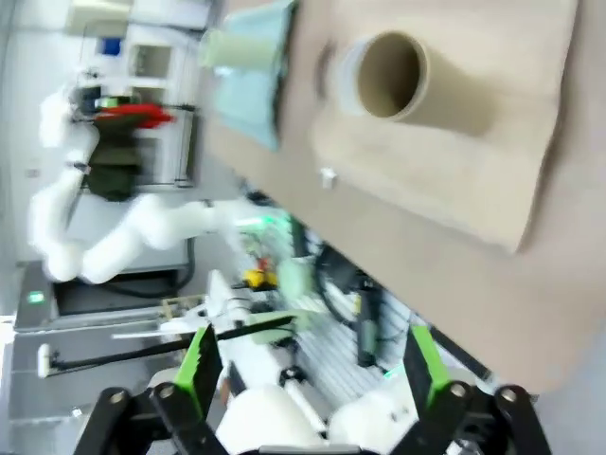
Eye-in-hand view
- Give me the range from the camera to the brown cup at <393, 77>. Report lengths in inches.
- The depth is 12.9 inches.
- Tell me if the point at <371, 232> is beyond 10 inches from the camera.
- yes
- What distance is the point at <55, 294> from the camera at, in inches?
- 144.7 inches from the camera.
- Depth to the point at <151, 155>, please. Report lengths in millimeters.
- Roughly 4087 millimeters.
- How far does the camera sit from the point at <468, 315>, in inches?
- It's roughly 15.9 inches from the lens.
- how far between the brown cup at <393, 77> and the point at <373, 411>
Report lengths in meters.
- It's about 0.444 meters.
